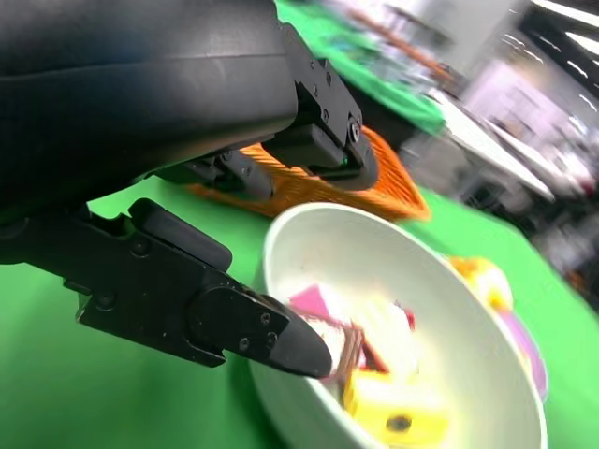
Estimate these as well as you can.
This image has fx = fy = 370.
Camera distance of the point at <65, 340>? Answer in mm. 209
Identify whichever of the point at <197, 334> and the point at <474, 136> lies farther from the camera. point at <474, 136>
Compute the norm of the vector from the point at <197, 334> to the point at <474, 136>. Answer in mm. 1592
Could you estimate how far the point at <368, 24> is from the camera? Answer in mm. 1203
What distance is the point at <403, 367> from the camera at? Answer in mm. 276
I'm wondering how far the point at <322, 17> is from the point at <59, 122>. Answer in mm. 1458
